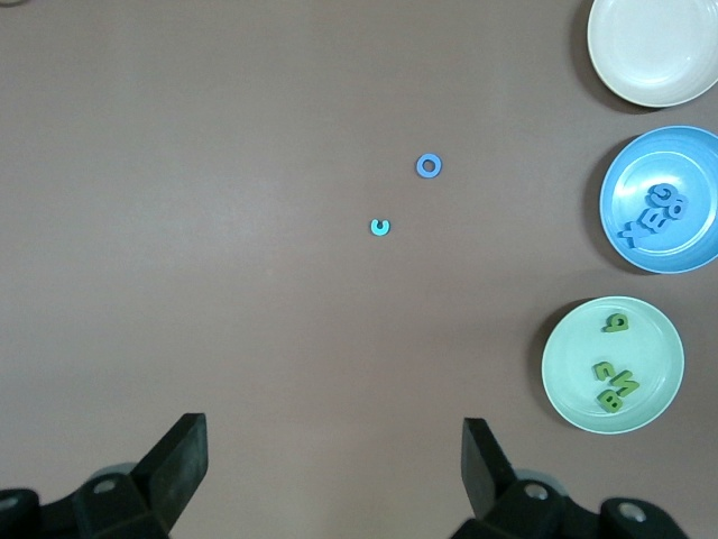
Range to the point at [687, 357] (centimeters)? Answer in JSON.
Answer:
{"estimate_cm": 62.6}
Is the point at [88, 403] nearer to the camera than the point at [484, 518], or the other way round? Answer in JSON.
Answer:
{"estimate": "point at [484, 518]"}
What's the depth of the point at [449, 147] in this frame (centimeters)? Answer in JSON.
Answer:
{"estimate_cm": 60.6}
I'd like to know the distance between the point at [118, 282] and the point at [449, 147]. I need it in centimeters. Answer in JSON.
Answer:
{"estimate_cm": 51.6}
